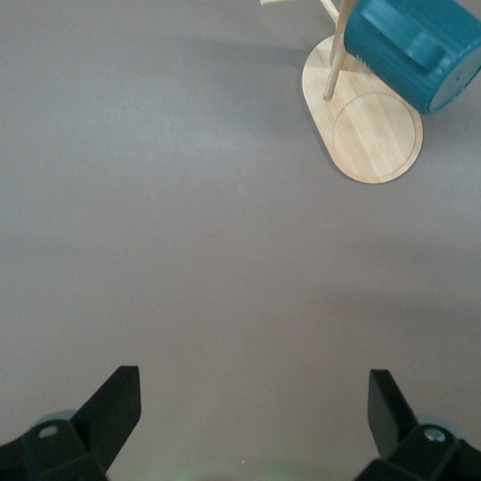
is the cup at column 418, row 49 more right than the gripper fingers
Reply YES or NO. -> YES
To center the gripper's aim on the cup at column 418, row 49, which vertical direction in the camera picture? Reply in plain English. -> It's up.
